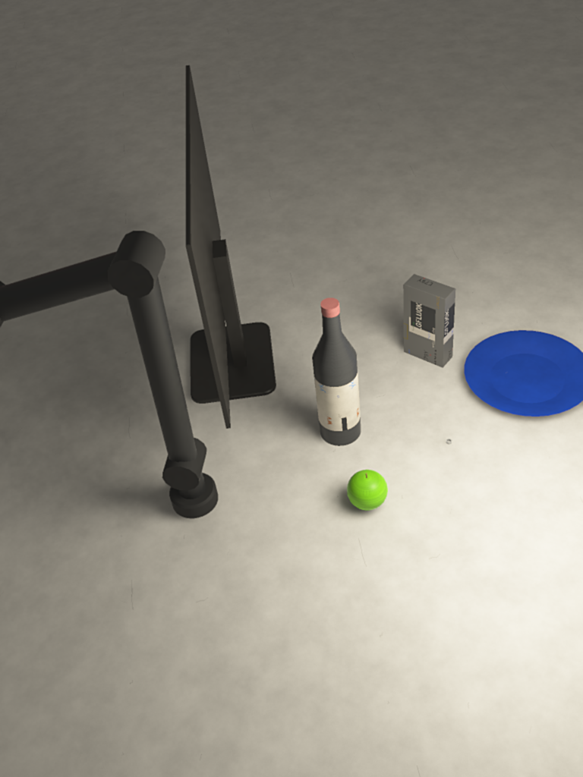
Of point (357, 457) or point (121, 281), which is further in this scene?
point (357, 457)

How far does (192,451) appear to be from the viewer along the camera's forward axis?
137.3cm

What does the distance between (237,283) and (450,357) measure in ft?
1.753

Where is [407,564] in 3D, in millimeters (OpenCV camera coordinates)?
(184, 280, 1349)

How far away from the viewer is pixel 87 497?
1513 mm

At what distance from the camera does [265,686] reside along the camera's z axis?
1.224 metres

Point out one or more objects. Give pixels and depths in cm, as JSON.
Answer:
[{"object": "bottle", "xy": [336, 380], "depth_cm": 142.7}, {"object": "plate", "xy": [526, 372], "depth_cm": 162.4}]

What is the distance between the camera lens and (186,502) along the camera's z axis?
143.8 centimetres

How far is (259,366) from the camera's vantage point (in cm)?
170.2

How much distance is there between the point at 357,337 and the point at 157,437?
462 millimetres

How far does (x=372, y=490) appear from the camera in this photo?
1390mm

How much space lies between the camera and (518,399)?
5.171ft

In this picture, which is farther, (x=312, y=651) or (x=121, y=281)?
(x=312, y=651)

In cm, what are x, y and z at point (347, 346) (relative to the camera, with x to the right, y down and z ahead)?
(9.3, -7.0, 141.1)

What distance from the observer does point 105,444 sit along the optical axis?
5.261ft

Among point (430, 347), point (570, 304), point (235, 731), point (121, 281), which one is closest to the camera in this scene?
point (121, 281)

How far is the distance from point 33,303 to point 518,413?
0.862m

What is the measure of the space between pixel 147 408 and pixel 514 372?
2.345 ft
